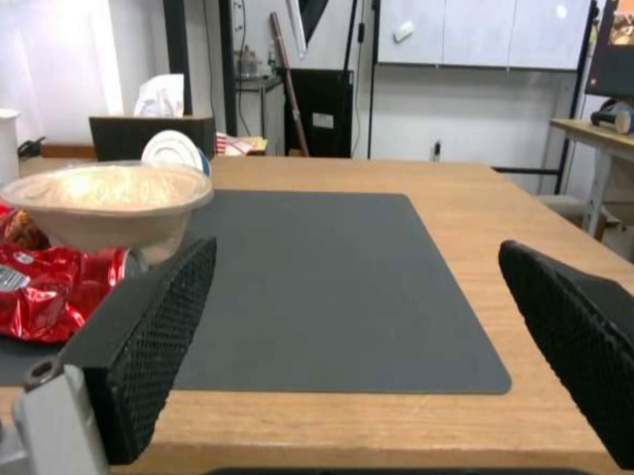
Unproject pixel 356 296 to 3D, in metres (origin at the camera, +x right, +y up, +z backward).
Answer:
(0.040, -0.044, -0.336)

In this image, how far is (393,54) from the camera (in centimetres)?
244.2

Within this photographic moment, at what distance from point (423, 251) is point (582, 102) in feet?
9.657

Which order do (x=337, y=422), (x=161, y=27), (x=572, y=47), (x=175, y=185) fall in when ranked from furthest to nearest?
1. (x=572, y=47)
2. (x=161, y=27)
3. (x=175, y=185)
4. (x=337, y=422)

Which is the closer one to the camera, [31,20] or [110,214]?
[110,214]

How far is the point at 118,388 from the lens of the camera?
0.211 ft

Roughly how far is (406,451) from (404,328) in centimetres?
10.1

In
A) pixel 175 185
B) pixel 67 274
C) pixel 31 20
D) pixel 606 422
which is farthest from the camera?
pixel 31 20

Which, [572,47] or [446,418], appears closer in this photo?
[446,418]

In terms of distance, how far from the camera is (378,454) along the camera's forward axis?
206mm

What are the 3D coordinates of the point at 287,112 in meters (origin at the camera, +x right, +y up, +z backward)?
(-0.230, 0.762, -2.827)

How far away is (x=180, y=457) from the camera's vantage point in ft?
0.690

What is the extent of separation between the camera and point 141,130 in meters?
0.723

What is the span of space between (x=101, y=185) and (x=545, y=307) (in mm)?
471

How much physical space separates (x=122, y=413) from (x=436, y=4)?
2729mm

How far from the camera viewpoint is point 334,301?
0.330 metres

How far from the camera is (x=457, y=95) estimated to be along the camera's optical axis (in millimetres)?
2842

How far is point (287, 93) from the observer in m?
2.733

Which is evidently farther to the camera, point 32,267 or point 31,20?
point 31,20

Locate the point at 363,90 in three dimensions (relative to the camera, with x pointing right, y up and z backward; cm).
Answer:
(38.8, 89.2, -278.5)

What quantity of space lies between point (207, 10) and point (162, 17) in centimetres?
25.9

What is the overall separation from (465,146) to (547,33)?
84.6 cm

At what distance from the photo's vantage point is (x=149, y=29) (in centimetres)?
91.2
